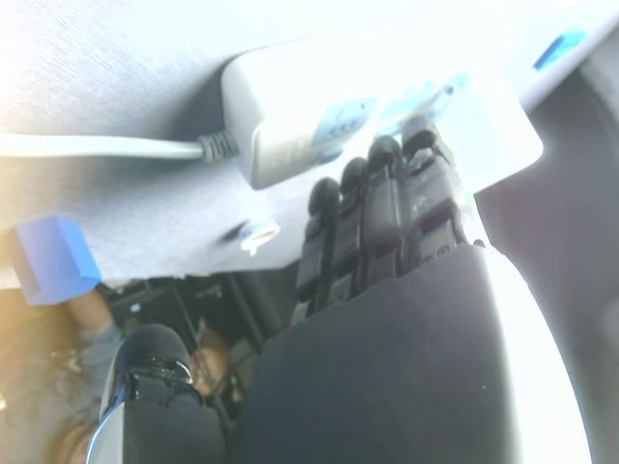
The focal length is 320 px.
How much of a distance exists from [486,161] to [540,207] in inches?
22.91

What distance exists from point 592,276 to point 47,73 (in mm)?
746

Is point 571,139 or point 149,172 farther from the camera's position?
point 571,139

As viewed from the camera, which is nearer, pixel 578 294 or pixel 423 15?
pixel 423 15

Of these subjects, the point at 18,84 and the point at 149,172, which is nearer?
the point at 18,84

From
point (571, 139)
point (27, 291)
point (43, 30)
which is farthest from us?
point (571, 139)

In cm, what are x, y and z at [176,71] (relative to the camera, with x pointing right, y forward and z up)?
(-5.8, 11.8, 6.6)

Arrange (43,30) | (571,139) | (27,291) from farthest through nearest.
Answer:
(571,139)
(27,291)
(43,30)

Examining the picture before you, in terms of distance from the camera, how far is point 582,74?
52.1cm

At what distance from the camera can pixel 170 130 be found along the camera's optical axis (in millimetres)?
144

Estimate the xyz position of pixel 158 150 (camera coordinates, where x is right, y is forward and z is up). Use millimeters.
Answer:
(-69, 127, 39)

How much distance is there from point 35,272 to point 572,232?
753 millimetres

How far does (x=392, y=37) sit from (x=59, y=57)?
13.5 cm

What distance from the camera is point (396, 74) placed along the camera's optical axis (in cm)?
15.1

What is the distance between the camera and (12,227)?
145 mm

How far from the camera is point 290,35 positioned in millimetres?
131

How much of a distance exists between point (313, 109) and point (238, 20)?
4.0 cm

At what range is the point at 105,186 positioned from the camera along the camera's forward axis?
6.13 inches

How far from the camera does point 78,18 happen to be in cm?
8.4

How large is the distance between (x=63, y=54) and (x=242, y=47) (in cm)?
5.9

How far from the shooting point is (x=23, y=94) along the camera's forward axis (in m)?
0.094

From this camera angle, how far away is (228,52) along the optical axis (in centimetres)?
12.3

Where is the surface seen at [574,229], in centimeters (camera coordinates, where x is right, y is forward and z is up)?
(46.0, 59.8, 3.3)
